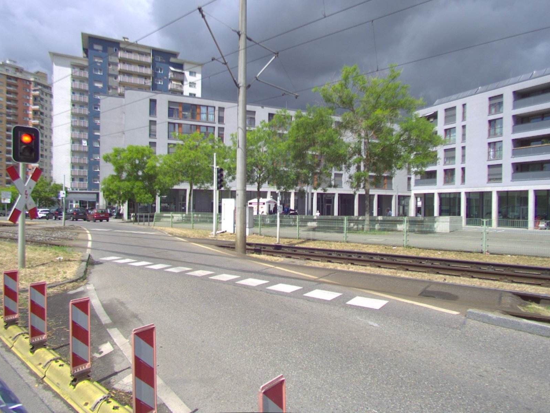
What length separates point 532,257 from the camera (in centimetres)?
1071

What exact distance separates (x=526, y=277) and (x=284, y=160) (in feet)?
60.8

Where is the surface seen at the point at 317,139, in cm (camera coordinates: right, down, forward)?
(230, -356, 1888)

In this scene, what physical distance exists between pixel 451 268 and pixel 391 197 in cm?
5699

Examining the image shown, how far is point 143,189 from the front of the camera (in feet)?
111

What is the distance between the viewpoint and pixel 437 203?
1993 inches

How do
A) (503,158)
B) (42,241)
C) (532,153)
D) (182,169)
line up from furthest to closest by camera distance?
(503,158), (532,153), (182,169), (42,241)

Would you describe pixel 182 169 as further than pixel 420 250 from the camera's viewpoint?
Yes

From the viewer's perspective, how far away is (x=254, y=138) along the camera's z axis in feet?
74.2

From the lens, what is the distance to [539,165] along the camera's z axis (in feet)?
138

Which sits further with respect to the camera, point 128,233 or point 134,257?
point 128,233

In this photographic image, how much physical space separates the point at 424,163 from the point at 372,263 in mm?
8649

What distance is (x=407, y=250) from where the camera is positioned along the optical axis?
1284 cm

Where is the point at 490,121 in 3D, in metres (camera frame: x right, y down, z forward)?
(27.02, -10.37, 44.42)

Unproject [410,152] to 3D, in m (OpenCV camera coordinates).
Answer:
(7.28, -2.80, 18.82)

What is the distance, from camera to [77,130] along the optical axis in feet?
255

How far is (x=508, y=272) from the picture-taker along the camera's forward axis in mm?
8971

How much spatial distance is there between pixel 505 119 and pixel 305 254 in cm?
4210

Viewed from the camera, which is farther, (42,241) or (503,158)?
(503,158)

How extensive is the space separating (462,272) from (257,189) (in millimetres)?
43319

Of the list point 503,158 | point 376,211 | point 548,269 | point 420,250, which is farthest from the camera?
point 376,211

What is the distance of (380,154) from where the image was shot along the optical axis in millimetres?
18446

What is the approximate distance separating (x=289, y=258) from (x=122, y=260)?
5.11 metres
